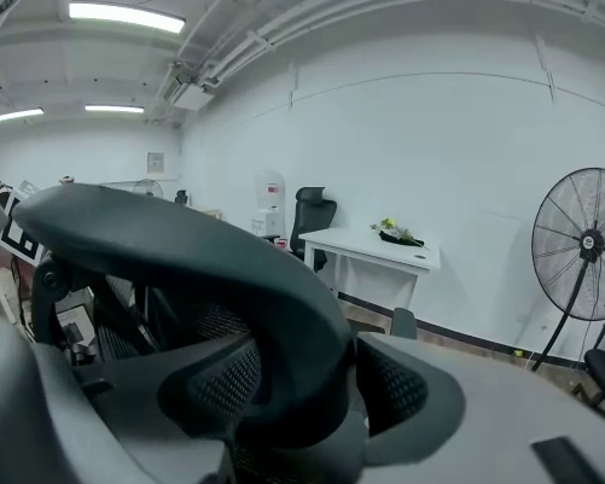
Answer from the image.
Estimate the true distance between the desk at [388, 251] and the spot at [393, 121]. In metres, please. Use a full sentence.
Between the desk at [388, 251] and the spot at [393, 121], the distance is 1.24 m.
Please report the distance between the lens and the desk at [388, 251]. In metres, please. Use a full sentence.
The desk at [388, 251] appears at a camera distance of 1.16 m.
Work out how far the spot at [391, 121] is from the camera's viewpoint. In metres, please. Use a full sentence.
The estimated depth of the spot at [391, 121] from the camera is 1.42 m.
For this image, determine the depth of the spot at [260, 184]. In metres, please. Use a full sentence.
The distance from the camera to the spot at [260, 184] is 2.26 m.
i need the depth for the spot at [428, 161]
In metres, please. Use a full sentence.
The distance between the lens and the spot at [428, 161] is 1.31 m.
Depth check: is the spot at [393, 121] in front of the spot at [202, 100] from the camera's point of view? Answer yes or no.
Yes.
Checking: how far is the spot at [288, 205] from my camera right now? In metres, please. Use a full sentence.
The picture puts the spot at [288, 205] at a depth of 2.36 m.
